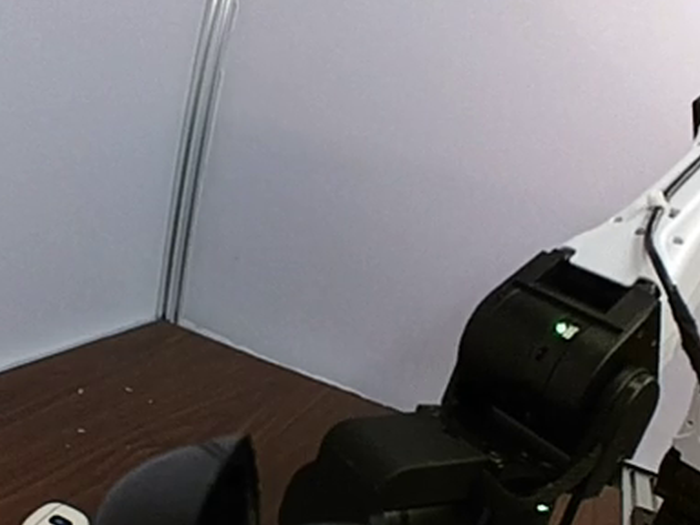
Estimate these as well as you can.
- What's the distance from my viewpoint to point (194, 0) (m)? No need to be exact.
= 0.84
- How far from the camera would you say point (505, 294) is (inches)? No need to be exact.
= 10
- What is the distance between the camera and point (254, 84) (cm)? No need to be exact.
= 88
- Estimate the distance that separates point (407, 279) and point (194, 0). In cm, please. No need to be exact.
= 51
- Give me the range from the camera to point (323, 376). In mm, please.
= 881
